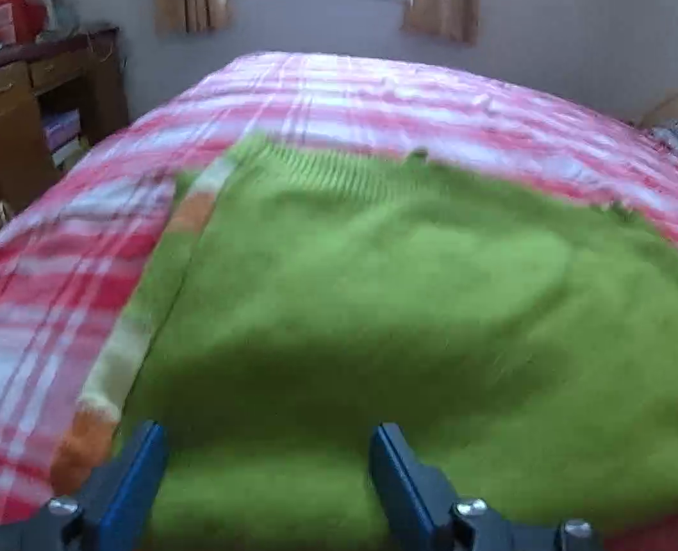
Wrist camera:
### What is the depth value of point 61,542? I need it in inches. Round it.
That's 2 in.

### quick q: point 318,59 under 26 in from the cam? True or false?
False

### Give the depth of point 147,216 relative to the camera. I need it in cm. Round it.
It's about 23 cm away.

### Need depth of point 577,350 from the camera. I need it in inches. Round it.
Estimated at 6 in.

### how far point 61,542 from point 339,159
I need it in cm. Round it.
28 cm

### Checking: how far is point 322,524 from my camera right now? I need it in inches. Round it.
That's 4 in.

